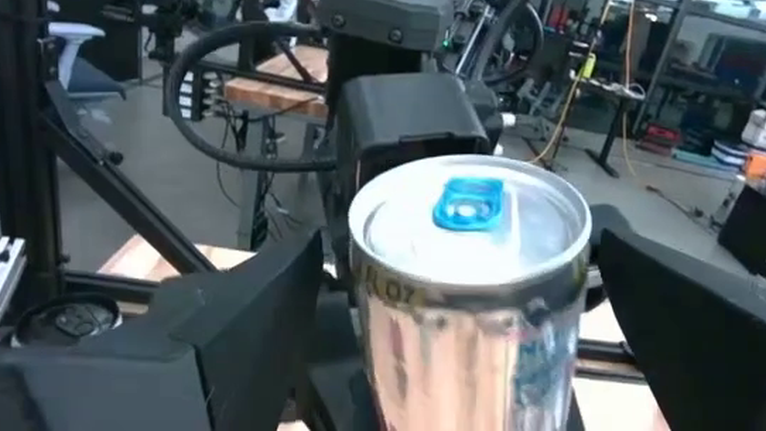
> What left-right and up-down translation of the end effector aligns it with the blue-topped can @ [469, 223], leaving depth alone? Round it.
left by 0 cm, up by 1 cm
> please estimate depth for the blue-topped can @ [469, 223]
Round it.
10 cm
